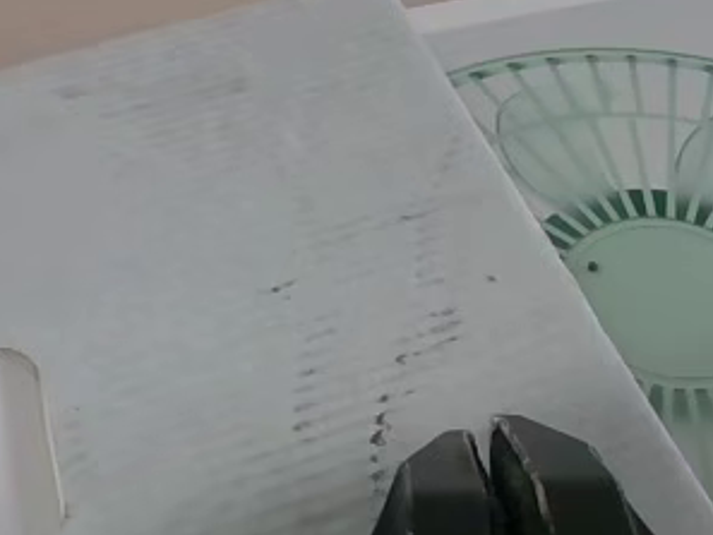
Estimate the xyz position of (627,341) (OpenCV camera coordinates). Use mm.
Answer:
(35, 10, 121)

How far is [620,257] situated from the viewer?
13.2 centimetres

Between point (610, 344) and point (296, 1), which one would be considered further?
point (296, 1)

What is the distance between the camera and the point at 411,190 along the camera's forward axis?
0.131 m

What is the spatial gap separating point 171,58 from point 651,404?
87 millimetres

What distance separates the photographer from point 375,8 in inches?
5.82

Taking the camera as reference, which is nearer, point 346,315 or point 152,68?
point 346,315

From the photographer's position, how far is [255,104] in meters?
0.139

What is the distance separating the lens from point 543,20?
170 mm

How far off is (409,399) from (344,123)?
4.3 centimetres

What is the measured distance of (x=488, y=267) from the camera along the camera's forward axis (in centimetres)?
12.3

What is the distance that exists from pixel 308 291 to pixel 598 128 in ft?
0.190

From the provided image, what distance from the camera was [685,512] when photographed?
101 mm

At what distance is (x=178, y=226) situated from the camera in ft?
0.414

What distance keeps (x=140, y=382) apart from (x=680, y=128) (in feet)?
0.303

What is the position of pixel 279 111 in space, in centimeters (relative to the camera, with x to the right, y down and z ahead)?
(-1.1, -2.2, 13.7)

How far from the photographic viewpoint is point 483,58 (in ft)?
0.533

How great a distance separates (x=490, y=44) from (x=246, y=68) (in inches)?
1.80

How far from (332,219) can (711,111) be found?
6.7 centimetres

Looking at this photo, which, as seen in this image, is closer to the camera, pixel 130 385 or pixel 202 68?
pixel 130 385

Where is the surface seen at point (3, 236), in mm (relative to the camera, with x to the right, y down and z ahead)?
(-47, -4, 130)
